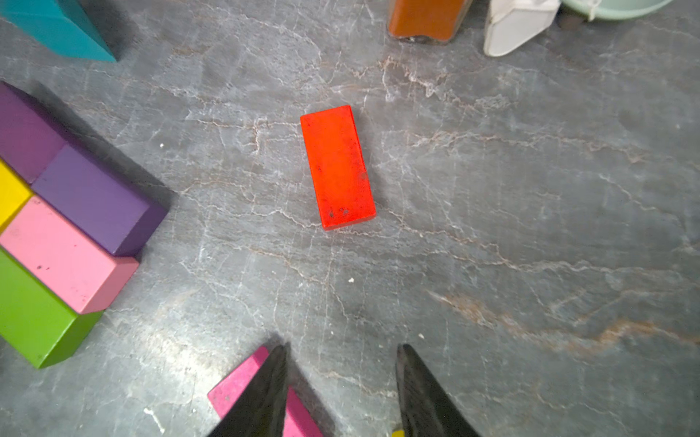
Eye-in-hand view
Query: Is the red brick located at [337, 166] at a distance of less than 12 centimeters from the tips of the gripper fingers? Return a boolean.
Result: True
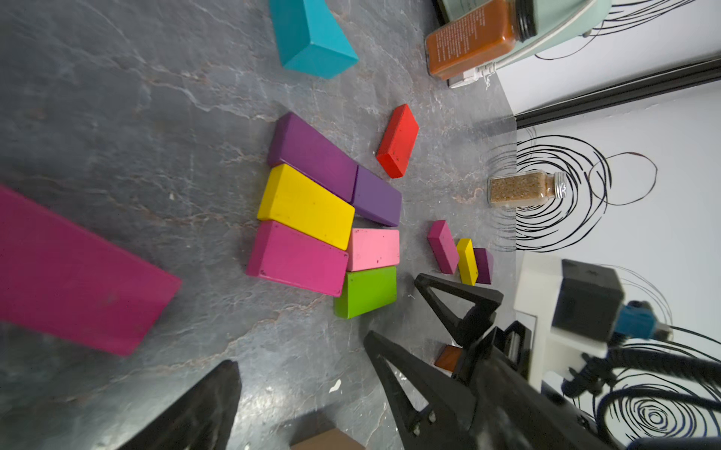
Query: Is the loose magenta brick located at [77, 273] at a distance of less than 7.5 centimeters from the tips of the gripper fingers? Return a boolean.
Result: False
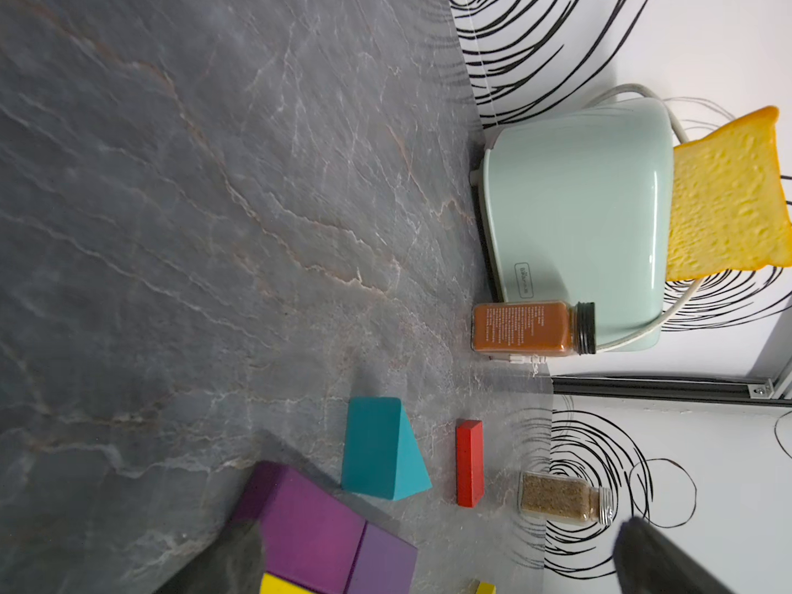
Query: Is the teal wedge at a distance of less than 5 centimeters from the tips of the gripper fingers? Return a boolean.
Result: False
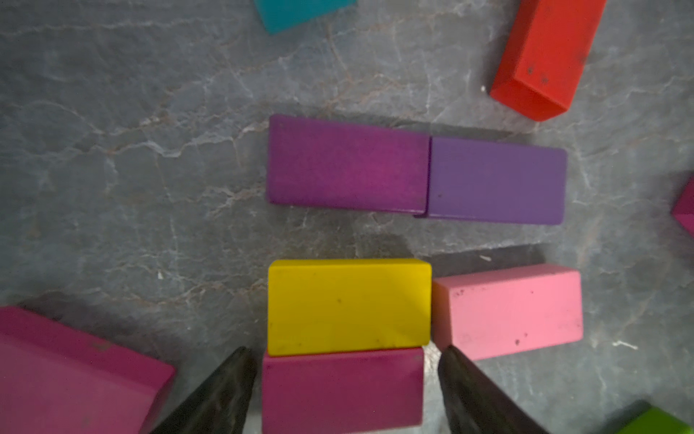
Query: Is the magenta block located at [342, 391] at a distance of less than 2.6 centimeters from the tips of the gripper fingers? Return a boolean.
Result: True
